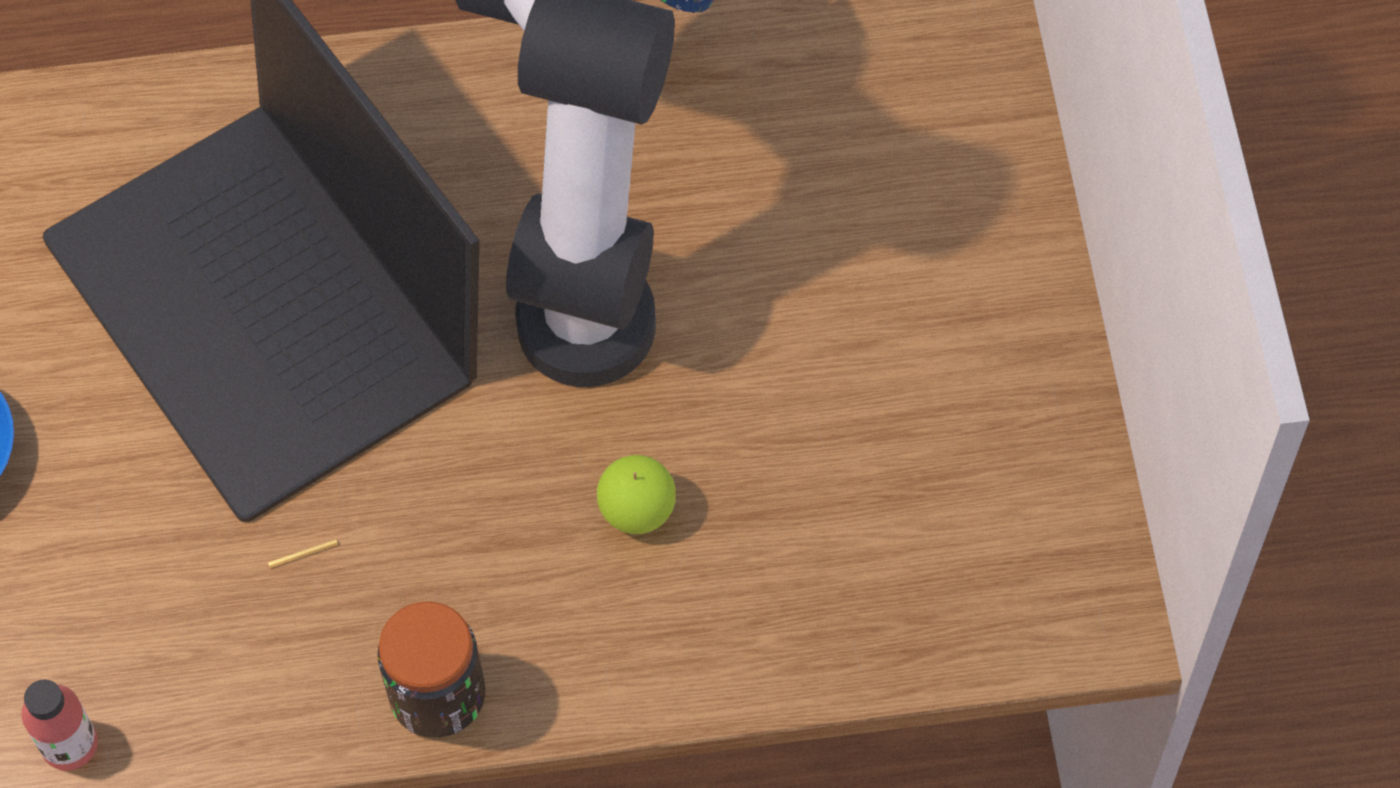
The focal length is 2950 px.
Could you figure out which of the surface at x=119, y=140 and the jar @ x=431, y=669 is farther away? -> The surface at x=119, y=140.
Could you check which is nearer to the camera, the surface at x=1046, y=78 or the bottle @ x=58, y=725? -> The bottle @ x=58, y=725.
Camera-wise, the surface at x=358, y=194 or the surface at x=226, y=39, which is closer? -> The surface at x=358, y=194.
Kindly provide the distance between the laptop @ x=284, y=278 and the jar @ x=431, y=669. -> Approximately 1.5 feet.
Estimate the real-world distance between the bottle @ x=58, y=725 and the surface at x=119, y=140. -> Approximately 2.0 feet.
What's the distance to the laptop @ x=284, y=278 from the camera position? -> Approximately 8.7 feet.
What's the depth to the surface at x=547, y=167? -> Approximately 8.0 feet.
